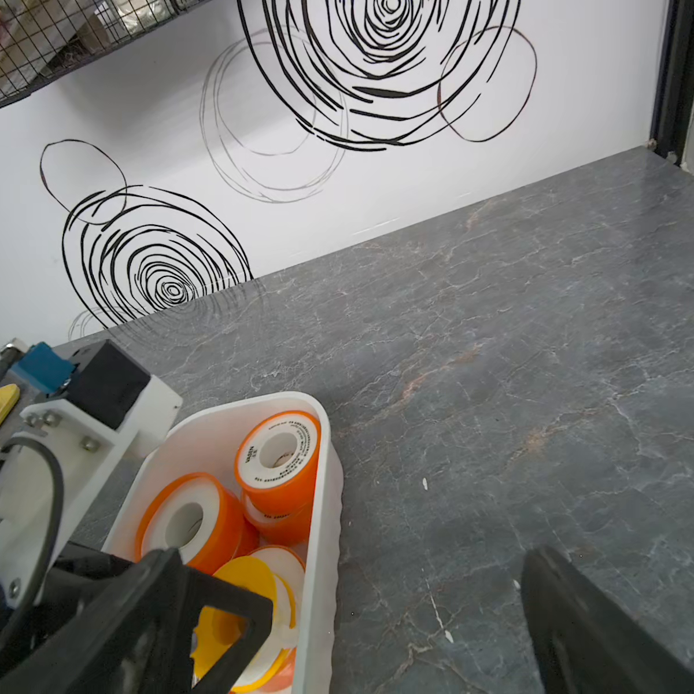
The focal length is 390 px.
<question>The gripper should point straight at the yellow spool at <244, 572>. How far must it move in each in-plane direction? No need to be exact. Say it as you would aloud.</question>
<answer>Six centimetres left; thirteen centimetres down.</answer>
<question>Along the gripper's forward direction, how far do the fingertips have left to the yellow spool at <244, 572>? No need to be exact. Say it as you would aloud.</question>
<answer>Nine centimetres.</answer>
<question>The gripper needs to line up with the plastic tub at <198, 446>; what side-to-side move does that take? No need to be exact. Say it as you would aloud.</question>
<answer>Fourteen centimetres left.</answer>
